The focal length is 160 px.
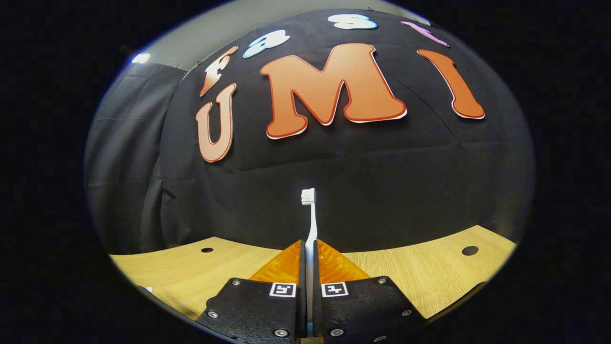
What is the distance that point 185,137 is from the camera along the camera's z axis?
55.8 cm

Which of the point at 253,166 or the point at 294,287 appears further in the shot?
the point at 253,166

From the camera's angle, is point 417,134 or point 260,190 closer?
point 417,134

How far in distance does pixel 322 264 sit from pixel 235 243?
603 millimetres

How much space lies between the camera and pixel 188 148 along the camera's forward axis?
56.6 centimetres

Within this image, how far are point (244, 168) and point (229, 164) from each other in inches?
2.83

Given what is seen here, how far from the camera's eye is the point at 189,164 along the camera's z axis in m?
0.569

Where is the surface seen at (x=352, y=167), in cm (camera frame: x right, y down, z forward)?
(10.8, -2.3, 34.5)

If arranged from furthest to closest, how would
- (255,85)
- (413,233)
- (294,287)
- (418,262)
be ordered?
(255,85)
(413,233)
(418,262)
(294,287)

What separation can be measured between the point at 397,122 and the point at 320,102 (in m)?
0.194

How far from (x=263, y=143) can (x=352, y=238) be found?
38.6 cm

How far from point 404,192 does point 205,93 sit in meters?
0.883

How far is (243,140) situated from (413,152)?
468 millimetres

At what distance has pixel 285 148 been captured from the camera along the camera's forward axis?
0.394 metres

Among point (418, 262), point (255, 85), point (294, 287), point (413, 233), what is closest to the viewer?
point (294, 287)

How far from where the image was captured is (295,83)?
346mm

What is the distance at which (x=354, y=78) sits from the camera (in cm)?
29.2

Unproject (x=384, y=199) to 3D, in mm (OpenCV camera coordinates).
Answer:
(189, 62, 329)

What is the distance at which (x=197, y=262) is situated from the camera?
340mm

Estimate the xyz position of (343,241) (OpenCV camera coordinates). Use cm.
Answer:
(10.6, 20.8, 38.6)

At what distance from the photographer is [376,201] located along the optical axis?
0.338 m

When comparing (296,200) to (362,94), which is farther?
(296,200)

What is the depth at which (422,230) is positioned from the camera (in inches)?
11.77
